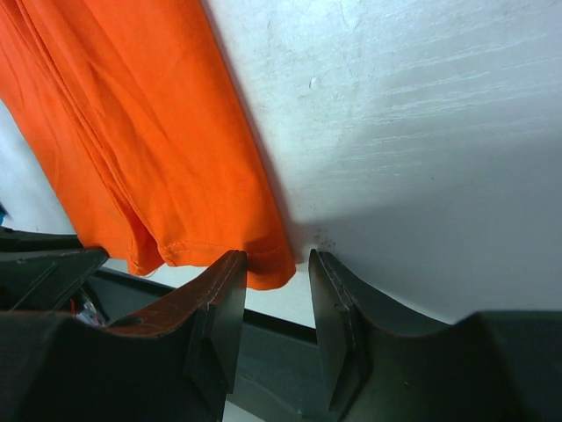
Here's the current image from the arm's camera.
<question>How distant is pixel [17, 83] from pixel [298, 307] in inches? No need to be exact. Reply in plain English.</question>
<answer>Around 9 inches.</answer>
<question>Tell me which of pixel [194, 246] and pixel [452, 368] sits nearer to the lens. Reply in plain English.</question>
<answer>That would be pixel [452, 368].</answer>
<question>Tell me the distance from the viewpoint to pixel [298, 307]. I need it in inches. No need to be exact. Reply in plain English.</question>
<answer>Roughly 7 inches from the viewpoint.</answer>
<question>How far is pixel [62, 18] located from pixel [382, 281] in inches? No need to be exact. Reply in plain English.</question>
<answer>7 inches</answer>
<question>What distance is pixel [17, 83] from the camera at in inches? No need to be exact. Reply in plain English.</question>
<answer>I'd estimate 9 inches.</answer>
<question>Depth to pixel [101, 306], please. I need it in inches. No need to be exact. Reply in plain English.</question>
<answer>About 18 inches.</answer>
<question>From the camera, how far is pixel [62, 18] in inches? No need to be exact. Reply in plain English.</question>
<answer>Close to 6 inches.</answer>
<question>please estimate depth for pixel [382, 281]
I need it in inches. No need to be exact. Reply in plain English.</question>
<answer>The depth is 5 inches.</answer>
